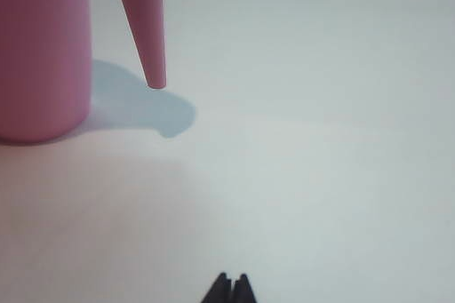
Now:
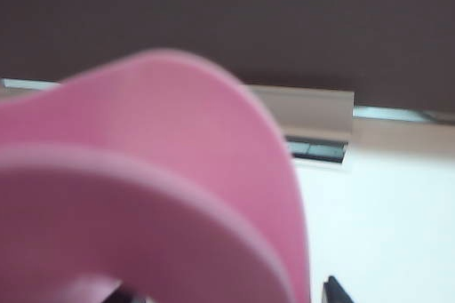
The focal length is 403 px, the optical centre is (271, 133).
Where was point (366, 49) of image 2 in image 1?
out of view
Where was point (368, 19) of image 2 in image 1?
out of view
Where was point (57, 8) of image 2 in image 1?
out of view
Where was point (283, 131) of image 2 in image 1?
out of view
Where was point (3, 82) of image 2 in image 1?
out of view
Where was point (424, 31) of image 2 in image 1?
out of view
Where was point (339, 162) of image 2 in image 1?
out of view
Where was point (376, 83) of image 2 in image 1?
out of view
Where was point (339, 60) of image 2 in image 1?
out of view
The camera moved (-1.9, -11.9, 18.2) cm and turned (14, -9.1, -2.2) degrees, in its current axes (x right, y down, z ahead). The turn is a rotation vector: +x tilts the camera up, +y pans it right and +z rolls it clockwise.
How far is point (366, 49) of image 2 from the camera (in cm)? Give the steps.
In image 1: out of view, so can't triangulate
Estimated depth ≈ 56.0 cm
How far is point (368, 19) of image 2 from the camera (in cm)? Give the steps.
In image 1: out of view, so can't triangulate
Estimated depth ≈ 54.2 cm
